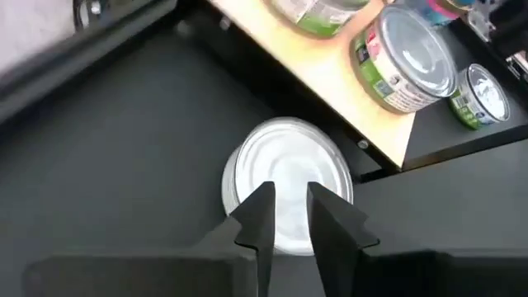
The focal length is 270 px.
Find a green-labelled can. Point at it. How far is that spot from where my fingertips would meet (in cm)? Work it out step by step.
Where the fingertips would meet: at (291, 198), depth ≈ 11.0 cm
Green-labelled can: at (479, 100), depth ≈ 33.4 cm
Forward = object depth - fingertip depth = 33.4 - 11.0 = 22.4 cm
Right of the fingertips ≈ 25.9 cm
Down from the fingertips ≈ -8.4 cm
Straight-line distance = sqrt(forward^2 + right^2 + down^2) = sqrt(22.4^2 + 25.9^2 + (-8.4)^2) = 35.3 cm
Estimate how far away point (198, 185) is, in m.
0.17
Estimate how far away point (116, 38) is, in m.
0.16
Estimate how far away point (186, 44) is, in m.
0.20
